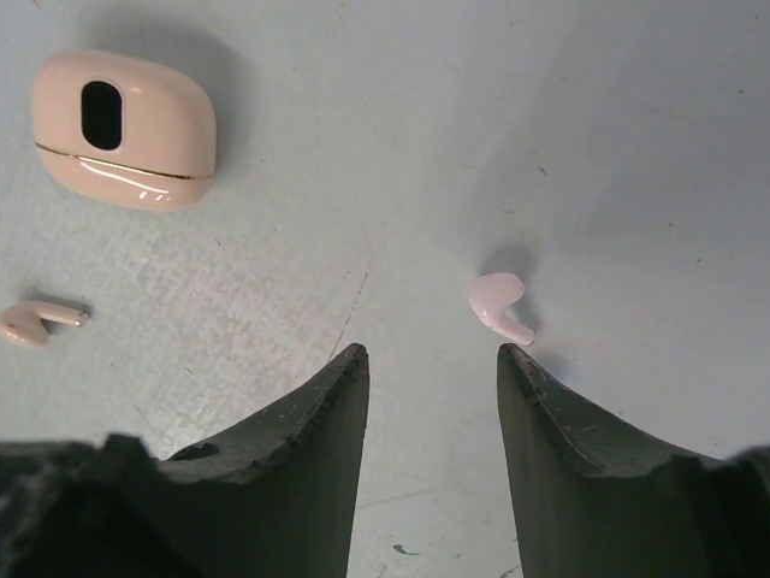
Which side of the beige earbud seen at x=22, y=330, left or right from the camera's view, can a gripper come in from sideways with no risk of bumping the white earbud seen at x=497, y=289? Left.
Which half of the photo would you search to find the beige earbud seen at x=22, y=330, left or right? Left.
Which way, left or right, should the robot turn its wrist to bring the beige case seen at x=149, y=174 to the middle of the picture? Left.
